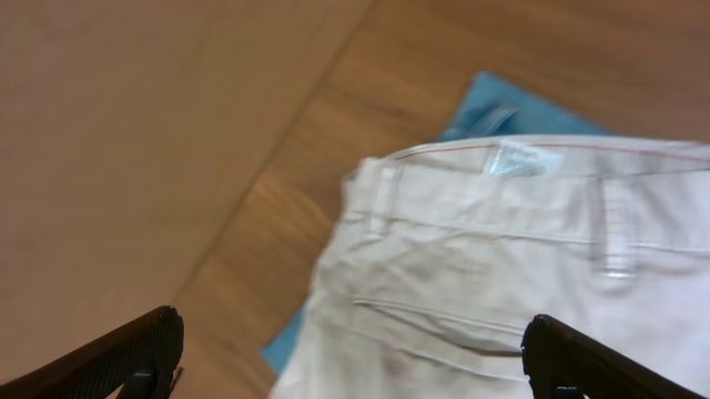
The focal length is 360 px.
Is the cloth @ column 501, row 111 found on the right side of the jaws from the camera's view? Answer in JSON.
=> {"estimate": true}
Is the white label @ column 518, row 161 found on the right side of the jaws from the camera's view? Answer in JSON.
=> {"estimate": true}
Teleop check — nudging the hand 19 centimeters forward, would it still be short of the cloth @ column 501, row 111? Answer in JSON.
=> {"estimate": true}
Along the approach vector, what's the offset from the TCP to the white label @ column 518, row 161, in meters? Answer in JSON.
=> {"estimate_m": 0.144}
